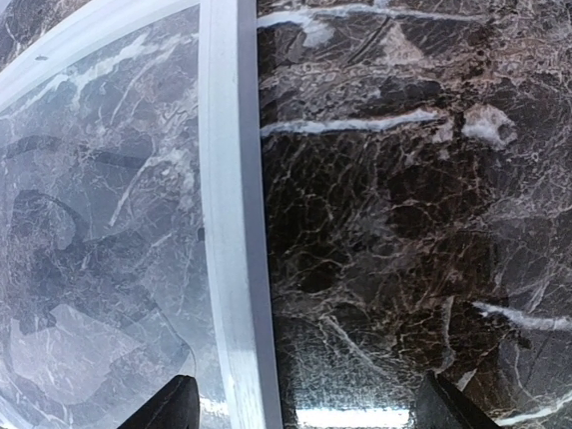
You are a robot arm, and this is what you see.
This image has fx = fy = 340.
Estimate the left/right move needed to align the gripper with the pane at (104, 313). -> 10.6 centimeters left
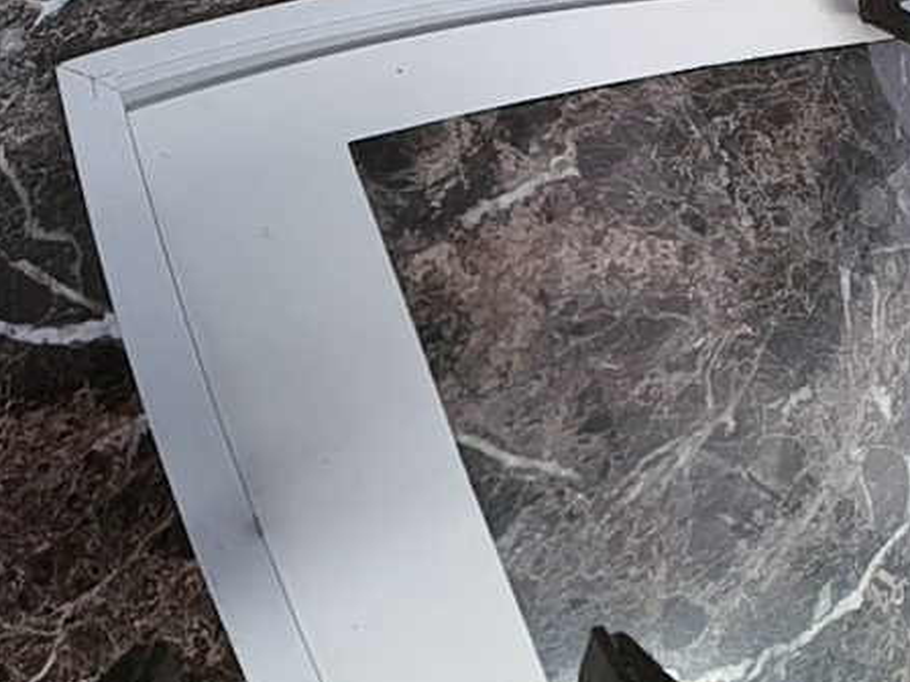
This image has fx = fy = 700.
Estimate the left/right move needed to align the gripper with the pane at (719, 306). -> 10.5 centimeters right
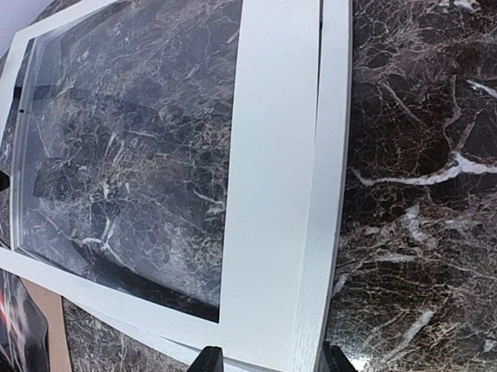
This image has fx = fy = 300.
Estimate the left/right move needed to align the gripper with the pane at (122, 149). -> 12.3 centimeters left
